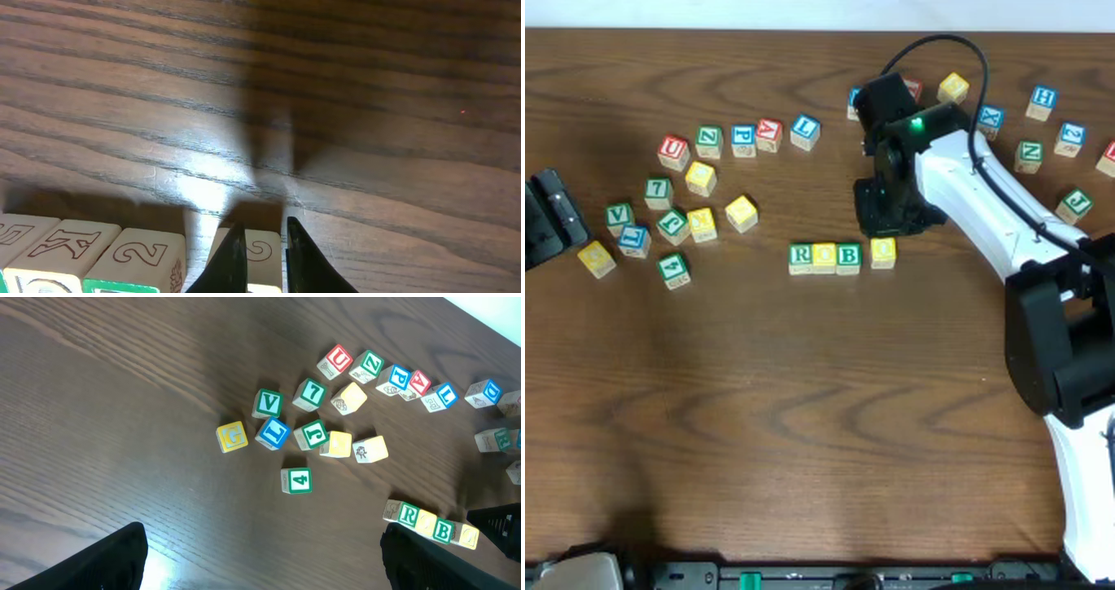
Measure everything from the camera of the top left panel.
**Question:** Based on this photo, what's the distance between the spot at pixel (31, 258) and the block @ (262, 246)?
[a] 398 mm [b] 190 mm [c] 91 mm
**Answer:** [c]

**Question:** I want to know how far the spot at pixel (102, 122) is from the camera.
[a] 109 mm [b] 31 mm [c] 58 mm [d] 17 mm
**Answer:** [a]

**Question:** What distance separates the block @ (262, 246) from the camera?
[a] 178 mm [b] 285 mm [c] 456 mm [d] 111 mm
**Answer:** [d]

**Question:** Of the spot at pixel (12, 210) and the spot at pixel (270, 134), which sits deeper in the scene?
[a] the spot at pixel (12, 210) [b] the spot at pixel (270, 134)
**Answer:** [a]

**Question:** Could you estimate how far the spot at pixel (119, 66) is from the camera?
[a] 101 mm [b] 172 mm [c] 59 mm [d] 292 mm
**Answer:** [a]

**Question:** I want to know how far the spot at pixel (515, 81) is from the camera.
[a] 95 mm [b] 217 mm [c] 143 mm
**Answer:** [a]

